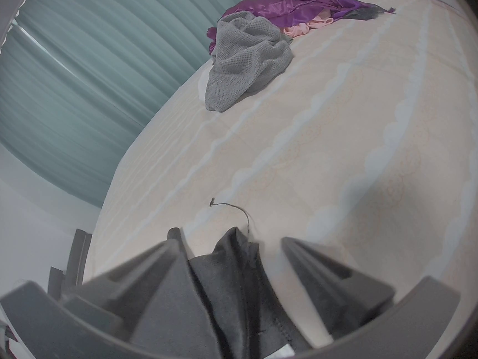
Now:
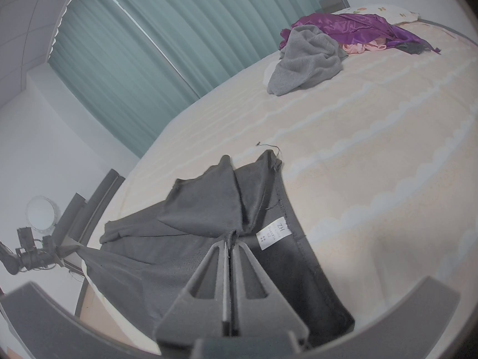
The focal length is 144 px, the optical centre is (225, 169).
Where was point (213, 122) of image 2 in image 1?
[154, 163]
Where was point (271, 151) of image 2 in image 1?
[235, 229]
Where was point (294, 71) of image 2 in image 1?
[234, 73]
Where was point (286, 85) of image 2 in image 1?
[228, 94]
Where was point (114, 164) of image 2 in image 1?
[78, 223]
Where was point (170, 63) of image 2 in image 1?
[104, 99]
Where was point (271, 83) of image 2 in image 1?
[208, 96]
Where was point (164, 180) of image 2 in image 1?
[119, 258]
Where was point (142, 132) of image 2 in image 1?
[95, 180]
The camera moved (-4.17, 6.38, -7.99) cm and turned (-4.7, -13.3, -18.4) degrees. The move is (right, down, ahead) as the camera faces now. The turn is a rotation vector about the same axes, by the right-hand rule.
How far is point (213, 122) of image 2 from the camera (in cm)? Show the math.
In image 1: (154, 163)
Lens distortion: too large to triangulate
Depth ≈ 45.7 cm
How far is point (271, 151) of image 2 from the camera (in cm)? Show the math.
In image 1: (235, 229)
Lens distortion: small
With the camera's turn undone = (235, 229) rotated by (4.7, 13.3, 18.4) degrees = (250, 223)
Shift in y = 223 - 151 = 72 px
Pixels from centre = 223 - 169 = 54 px
Depth = (focal length × move down - pixels from centre × move ahead) / shift = (144 × 6.38 - 54 × (-7.99)) / 72 = (918.72 - (-431.46)) / 72 = 1350.18 / 72 = 18.8 cm
